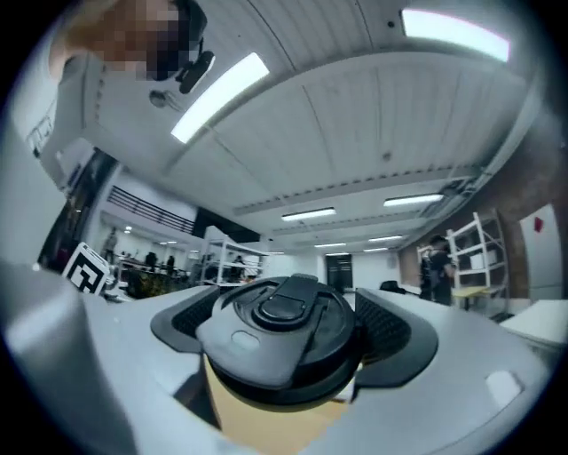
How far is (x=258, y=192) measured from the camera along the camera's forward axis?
2653 mm

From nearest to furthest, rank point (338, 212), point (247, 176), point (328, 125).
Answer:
point (328, 125) → point (247, 176) → point (338, 212)

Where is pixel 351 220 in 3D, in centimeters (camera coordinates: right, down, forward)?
(193.1, -15.1, 377.6)

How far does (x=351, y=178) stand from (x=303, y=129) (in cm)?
120.6

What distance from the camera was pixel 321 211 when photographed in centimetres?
255.1

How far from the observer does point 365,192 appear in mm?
2108

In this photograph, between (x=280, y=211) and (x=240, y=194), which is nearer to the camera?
(x=240, y=194)

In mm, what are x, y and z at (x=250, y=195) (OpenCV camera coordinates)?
(-776, -656, 2760)

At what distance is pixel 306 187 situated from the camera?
244.5cm

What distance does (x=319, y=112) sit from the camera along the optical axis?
1.14 m

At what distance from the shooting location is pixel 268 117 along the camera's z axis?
1.22 metres

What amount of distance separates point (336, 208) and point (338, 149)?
5.751ft

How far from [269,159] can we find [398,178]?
2.15 metres

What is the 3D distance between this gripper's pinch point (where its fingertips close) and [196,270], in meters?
6.29

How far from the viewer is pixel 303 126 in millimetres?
1321

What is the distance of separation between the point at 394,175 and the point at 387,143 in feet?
2.52

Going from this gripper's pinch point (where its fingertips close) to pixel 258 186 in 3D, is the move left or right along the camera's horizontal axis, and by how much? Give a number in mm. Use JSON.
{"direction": "left", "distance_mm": 531}

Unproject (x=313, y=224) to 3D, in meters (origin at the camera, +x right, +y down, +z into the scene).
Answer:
(0.845, -0.048, 4.215)

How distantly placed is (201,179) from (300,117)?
6.678ft

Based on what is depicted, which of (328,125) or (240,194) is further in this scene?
(240,194)

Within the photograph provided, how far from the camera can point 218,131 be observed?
1196 mm

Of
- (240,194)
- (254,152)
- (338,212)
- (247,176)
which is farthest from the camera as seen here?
(338,212)

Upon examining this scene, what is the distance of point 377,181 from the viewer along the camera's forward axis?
1975 millimetres

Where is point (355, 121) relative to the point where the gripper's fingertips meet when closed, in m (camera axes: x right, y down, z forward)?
(0.767, -1.219, 1.070)

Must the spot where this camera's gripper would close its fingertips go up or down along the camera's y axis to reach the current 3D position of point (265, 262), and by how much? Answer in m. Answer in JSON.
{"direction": "down", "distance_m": 1.060}

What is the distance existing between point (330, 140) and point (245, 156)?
1189 millimetres

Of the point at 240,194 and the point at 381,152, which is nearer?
the point at 381,152
